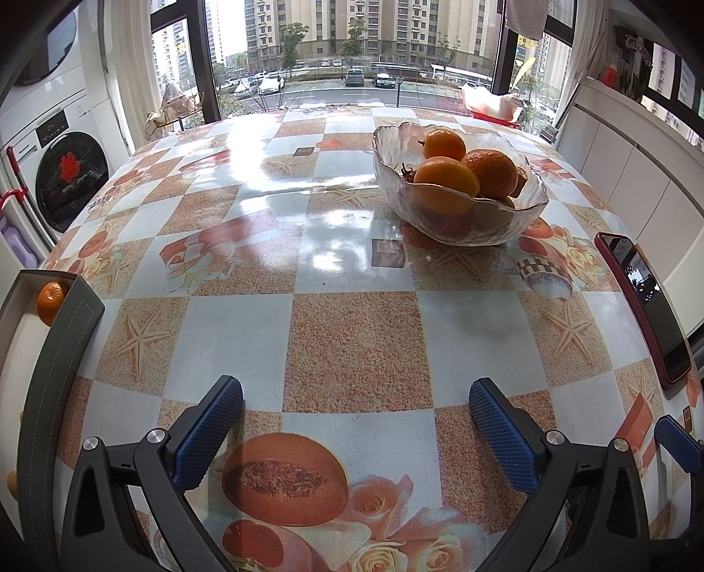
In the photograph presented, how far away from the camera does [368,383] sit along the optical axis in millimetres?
115

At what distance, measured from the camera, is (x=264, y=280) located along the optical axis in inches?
5.90

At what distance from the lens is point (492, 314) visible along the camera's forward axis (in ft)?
0.45

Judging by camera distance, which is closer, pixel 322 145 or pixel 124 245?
pixel 124 245

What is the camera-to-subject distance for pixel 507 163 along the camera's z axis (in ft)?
0.43

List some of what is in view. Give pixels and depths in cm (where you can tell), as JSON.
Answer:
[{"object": "grey box", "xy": [60, 352]}, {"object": "single small orange", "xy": [51, 302]}, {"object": "checked table", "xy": [352, 342], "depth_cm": 12.7}, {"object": "glass bowl", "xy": [462, 220]}]

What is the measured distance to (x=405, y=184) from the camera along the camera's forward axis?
5.37 inches

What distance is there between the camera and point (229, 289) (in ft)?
0.48

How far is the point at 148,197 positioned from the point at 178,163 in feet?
0.27

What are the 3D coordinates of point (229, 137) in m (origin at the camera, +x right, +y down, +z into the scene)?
(-0.181, -0.236, 0.308)

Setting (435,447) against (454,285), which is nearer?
(435,447)

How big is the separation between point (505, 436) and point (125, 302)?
226mm

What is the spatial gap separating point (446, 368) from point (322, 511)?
0.274 ft

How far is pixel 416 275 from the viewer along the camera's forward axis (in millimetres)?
153

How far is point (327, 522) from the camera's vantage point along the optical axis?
0.08 m

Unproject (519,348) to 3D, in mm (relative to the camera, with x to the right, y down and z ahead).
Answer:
(87, 25, 124)

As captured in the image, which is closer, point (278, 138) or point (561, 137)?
point (278, 138)

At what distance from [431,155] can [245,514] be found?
0.806 feet
